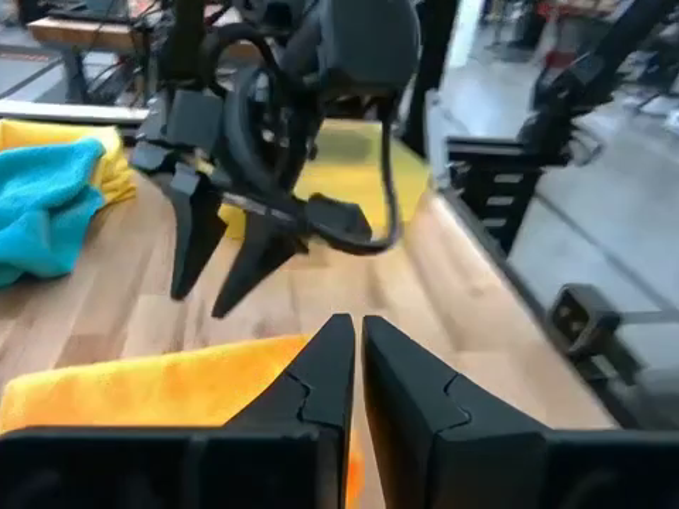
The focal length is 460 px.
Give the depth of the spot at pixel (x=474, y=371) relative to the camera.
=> 37.6 cm
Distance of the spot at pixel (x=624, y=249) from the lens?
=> 251.5 cm
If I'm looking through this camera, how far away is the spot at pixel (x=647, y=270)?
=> 235.0 cm
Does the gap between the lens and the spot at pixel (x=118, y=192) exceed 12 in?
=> Yes
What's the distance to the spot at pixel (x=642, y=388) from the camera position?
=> 34.6 cm
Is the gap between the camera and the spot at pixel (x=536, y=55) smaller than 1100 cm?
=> Yes
